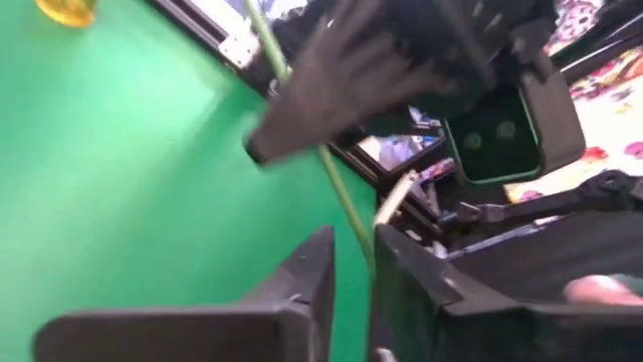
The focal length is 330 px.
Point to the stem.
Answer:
(354, 217)

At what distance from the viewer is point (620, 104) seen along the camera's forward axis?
203.4 centimetres

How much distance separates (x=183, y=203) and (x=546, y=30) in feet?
1.322

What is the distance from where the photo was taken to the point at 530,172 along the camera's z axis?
5.92 inches

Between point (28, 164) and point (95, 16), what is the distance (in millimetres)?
259

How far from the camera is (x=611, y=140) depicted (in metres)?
2.000

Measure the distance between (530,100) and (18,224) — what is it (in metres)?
0.409

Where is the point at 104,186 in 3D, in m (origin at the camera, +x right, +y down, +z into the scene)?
(-0.246, 0.003, 0.360)

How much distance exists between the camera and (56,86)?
0.376 meters

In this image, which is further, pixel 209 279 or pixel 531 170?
pixel 209 279

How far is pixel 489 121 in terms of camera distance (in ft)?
0.523

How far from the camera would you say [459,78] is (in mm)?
118

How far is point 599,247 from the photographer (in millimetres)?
1858

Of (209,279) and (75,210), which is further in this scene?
(209,279)

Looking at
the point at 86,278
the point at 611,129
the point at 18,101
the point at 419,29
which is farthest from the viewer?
the point at 611,129

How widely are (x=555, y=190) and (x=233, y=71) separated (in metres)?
2.306

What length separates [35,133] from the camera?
339 millimetres

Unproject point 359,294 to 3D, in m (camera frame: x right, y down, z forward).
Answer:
(0.059, 0.189, 0.560)
